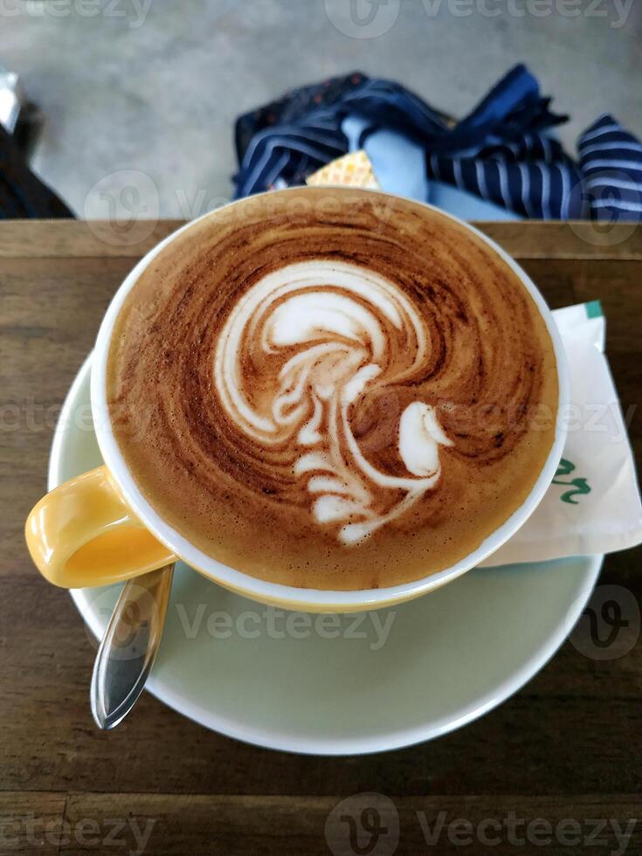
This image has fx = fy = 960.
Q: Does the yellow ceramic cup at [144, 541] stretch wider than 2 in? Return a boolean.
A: True
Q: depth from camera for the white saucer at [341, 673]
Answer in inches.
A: 10.2 in.
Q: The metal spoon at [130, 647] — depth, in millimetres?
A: 256 mm.
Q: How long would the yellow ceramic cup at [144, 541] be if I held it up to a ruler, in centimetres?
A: 13.5 cm.
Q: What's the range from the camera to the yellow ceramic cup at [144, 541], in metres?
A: 0.255 m.
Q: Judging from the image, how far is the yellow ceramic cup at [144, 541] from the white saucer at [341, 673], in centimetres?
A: 6.4 cm.
